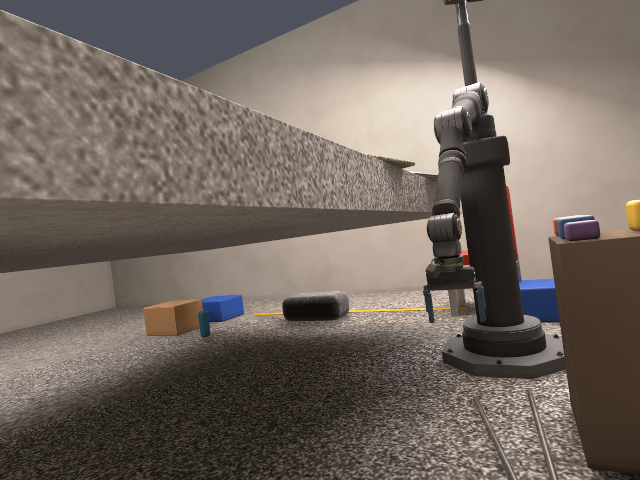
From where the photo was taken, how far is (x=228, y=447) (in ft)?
3.534

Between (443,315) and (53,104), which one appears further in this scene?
(443,315)

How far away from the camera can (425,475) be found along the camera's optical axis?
2.763ft

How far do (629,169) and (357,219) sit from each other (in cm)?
258.7

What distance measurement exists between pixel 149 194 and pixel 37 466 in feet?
4.192

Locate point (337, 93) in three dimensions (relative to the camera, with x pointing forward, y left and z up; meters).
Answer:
(3.602, -0.168, 1.405)

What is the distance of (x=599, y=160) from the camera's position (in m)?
2.687

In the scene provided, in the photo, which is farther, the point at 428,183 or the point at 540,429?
the point at 428,183

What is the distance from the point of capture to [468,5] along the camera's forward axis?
3.025 m

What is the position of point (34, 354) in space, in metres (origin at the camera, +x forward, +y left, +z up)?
(2.776, 2.110, -0.846)

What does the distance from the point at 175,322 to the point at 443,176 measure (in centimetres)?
235.8

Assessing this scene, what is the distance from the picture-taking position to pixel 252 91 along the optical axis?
13.332 feet

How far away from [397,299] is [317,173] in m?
2.622

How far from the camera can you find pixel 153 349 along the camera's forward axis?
7.968 feet

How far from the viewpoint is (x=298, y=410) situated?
49.48 inches

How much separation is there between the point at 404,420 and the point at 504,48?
2971 millimetres

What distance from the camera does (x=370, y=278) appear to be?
11.663 feet

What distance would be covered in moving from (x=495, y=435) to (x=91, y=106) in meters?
1.070

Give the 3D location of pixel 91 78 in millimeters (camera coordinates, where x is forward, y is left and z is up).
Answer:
(278, 169, 120)

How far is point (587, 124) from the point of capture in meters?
2.708

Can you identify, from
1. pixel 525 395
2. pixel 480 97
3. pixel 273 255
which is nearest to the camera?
pixel 525 395

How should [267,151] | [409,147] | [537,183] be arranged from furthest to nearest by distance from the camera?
[409,147] > [537,183] > [267,151]

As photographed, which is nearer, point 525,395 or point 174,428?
point 525,395
